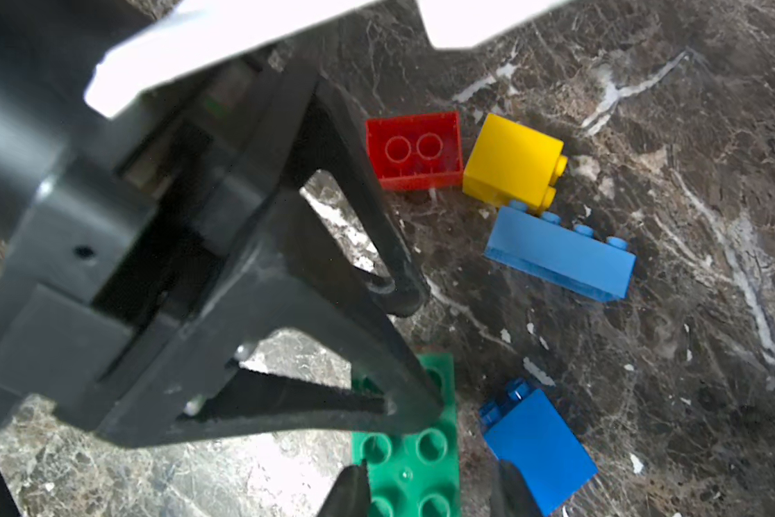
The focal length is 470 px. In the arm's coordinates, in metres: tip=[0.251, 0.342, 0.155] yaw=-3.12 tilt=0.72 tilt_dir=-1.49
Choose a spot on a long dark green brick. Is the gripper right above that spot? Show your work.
Long dark green brick: pixel (414, 484)
Going straight down, the gripper lands at: (430, 448)
Gap right in the picture ~ -0.005 m
Gap up in the picture ~ -0.009 m
Picture right, in the arm's axes = (cos(yaw), sin(yaw)) = (cos(-3.12), sin(-3.12)) = (-1.000, -0.022)
Picture up, in the arm's axes = (-sin(yaw), cos(yaw)) = (0.022, -1.000)
Move = gap right * picture right + gap up * picture up = -0.005 * (-1.000, -0.022) + (-0.009) * (0.022, -1.000) = (0.005, 0.009) m
Goal = tip + move = (0.251, 0.342) + (0.005, 0.009) = (0.256, 0.351) m
Length of the move = sqrt(0.005**2 + 0.009**2) = 0.010 m
Lined up (within 0.02 m)? 0.010 < 0.02, so yes
